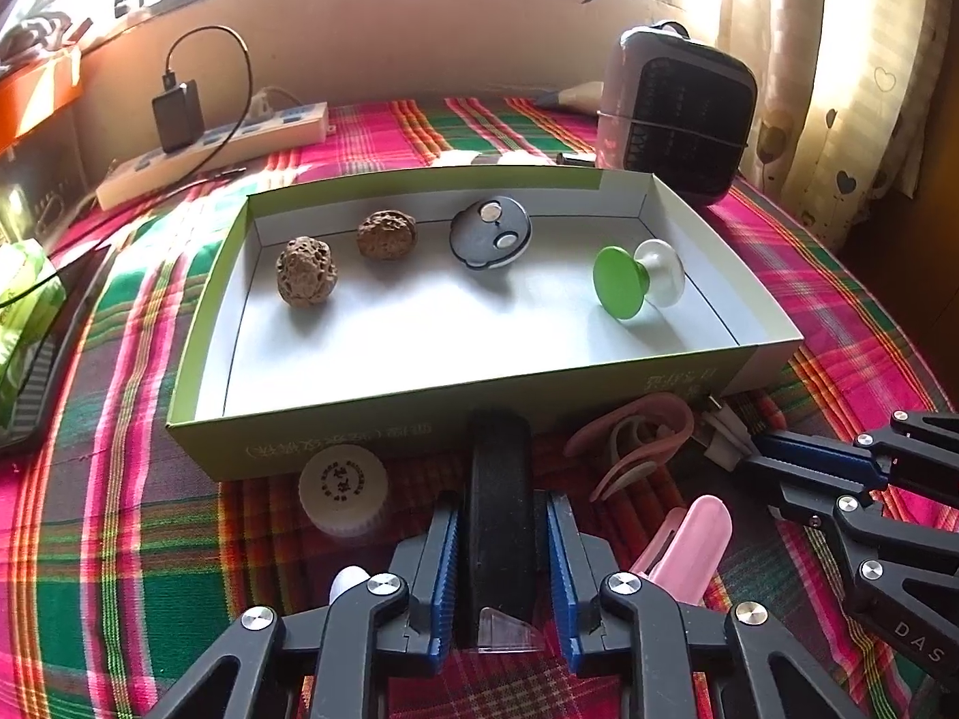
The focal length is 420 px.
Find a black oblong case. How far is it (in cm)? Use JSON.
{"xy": [500, 513], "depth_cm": 10.1}
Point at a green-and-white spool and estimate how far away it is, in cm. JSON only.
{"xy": [635, 283], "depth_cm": 16.9}
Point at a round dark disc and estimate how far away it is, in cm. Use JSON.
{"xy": [492, 242], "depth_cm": 19.0}
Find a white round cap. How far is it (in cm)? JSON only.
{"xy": [343, 489], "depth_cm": 10.9}
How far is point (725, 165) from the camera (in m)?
0.246
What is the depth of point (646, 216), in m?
0.243
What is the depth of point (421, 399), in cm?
11.3
